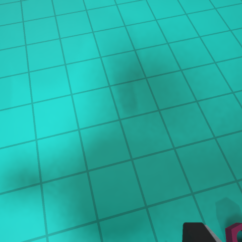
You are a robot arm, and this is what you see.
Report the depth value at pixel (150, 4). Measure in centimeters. Somewhere near 23.4 centimeters.
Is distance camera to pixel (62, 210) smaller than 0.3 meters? yes
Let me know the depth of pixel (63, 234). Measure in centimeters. Estimated at 13.5 centimeters.
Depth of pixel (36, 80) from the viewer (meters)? It's 0.186 meters away.
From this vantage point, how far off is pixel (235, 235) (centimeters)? Somewhere near 13.2 centimeters.
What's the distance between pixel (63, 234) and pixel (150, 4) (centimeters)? Straight line: 24.2 centimeters.
